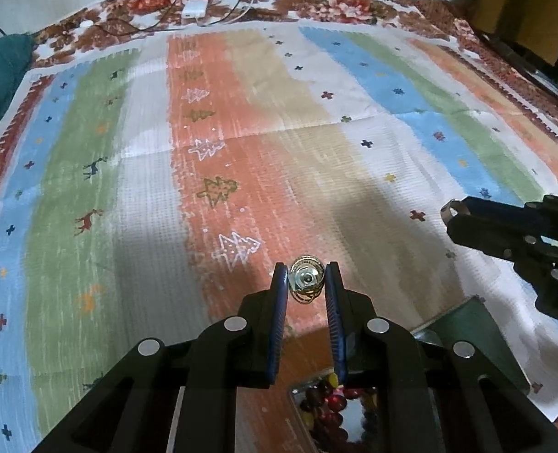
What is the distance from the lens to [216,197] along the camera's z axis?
271 mm

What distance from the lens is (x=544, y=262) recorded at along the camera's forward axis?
0.261 ft

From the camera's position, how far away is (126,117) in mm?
335

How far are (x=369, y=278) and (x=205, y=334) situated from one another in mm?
185

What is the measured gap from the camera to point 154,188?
270mm

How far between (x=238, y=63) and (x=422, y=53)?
1.727ft

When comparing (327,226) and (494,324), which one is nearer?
(494,324)

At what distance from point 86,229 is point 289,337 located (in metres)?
0.216

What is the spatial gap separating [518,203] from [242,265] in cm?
38.5

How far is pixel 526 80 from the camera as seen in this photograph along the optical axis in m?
0.637

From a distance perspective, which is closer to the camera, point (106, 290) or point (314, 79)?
point (106, 290)

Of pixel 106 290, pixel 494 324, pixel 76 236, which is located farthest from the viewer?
pixel 76 236

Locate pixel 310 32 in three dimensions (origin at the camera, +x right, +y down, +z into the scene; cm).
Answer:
(6.6, -46.8, 56.2)

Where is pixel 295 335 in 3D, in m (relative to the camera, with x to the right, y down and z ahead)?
(0.011, 0.082, 0.201)

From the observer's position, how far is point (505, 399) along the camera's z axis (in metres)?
0.041

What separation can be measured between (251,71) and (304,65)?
101mm

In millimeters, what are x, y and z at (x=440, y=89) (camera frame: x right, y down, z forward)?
(332, -283, 464)

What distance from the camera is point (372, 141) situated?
33.7 centimetres

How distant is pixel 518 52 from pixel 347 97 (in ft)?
3.645

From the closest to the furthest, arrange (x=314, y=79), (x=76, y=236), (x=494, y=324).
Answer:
1. (x=494, y=324)
2. (x=76, y=236)
3. (x=314, y=79)

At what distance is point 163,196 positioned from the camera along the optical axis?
0.266 meters

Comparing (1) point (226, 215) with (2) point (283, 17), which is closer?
(1) point (226, 215)

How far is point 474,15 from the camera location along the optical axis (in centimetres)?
70.3
